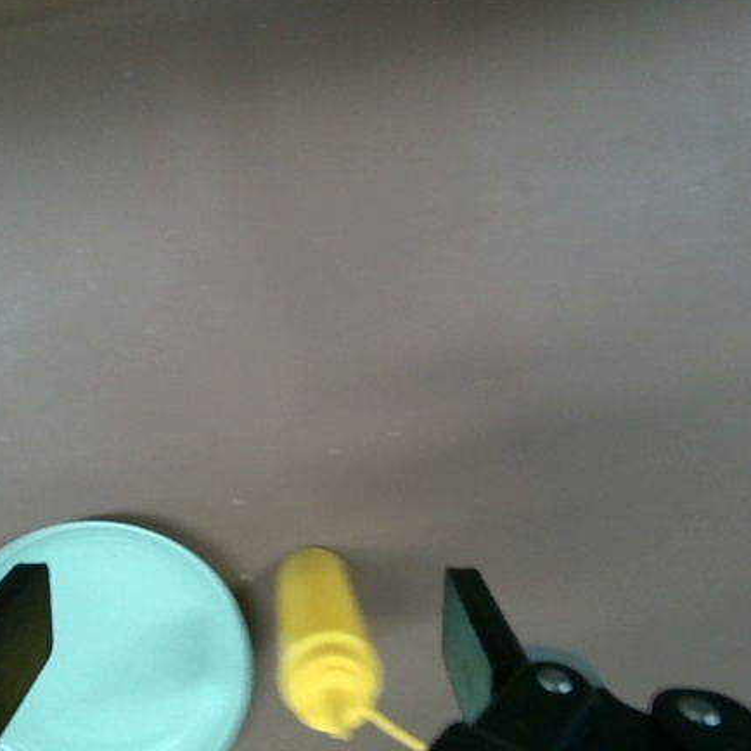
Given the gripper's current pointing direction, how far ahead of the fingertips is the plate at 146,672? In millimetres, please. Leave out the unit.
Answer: 270
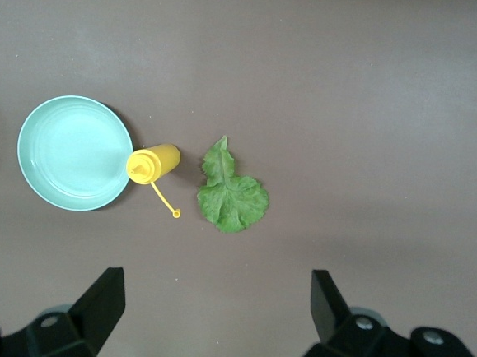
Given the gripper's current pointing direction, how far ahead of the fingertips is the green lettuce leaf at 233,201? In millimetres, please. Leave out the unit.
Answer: 394
